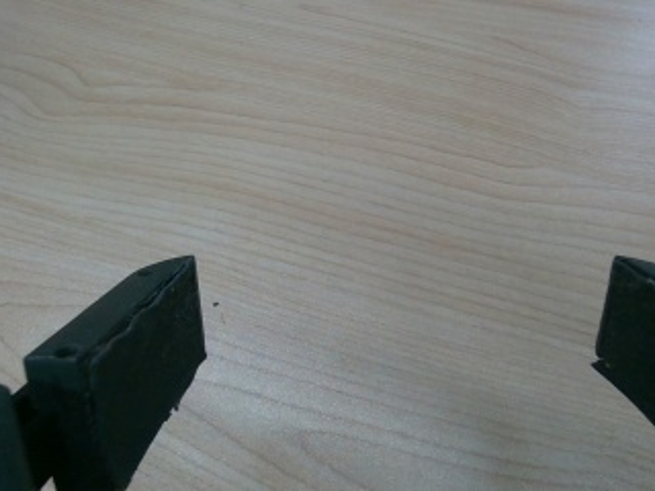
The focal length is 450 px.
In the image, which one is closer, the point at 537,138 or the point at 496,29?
the point at 537,138

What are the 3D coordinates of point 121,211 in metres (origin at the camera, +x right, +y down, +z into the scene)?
(-0.080, -0.013, 0.180)

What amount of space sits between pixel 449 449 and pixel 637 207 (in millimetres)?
119

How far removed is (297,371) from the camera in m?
0.136

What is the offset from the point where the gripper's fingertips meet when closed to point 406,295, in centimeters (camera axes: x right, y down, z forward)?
(1.0, 1.0, 3.7)

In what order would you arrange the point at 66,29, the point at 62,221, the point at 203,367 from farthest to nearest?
1. the point at 66,29
2. the point at 62,221
3. the point at 203,367

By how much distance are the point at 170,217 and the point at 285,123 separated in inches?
2.64

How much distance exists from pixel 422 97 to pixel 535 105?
0.053 metres

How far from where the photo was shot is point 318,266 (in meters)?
0.158

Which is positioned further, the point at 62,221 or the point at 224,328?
the point at 62,221

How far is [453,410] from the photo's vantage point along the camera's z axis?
0.412 feet

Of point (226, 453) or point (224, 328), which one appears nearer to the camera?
point (226, 453)

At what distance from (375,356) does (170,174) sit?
11.6cm

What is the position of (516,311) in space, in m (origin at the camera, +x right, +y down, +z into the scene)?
(0.062, 0.022, 0.141)

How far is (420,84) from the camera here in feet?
0.707

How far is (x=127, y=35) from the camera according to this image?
0.850 ft

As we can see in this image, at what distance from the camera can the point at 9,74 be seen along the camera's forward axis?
0.243 meters

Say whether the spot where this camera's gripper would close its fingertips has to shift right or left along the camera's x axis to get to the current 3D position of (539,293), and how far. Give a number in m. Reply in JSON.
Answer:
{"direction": "right", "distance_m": 0.054}

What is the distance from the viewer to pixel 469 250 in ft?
0.515

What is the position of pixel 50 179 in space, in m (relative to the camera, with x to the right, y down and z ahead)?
(-0.116, -0.028, 0.194)

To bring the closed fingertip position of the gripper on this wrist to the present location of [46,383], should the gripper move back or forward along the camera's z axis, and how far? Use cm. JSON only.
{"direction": "back", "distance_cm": 5.0}

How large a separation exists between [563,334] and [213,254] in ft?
0.400

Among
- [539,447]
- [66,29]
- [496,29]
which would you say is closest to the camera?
[539,447]

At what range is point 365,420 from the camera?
12.6 centimetres

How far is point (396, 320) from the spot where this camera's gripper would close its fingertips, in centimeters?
3.7

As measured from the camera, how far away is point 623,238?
15.5 cm
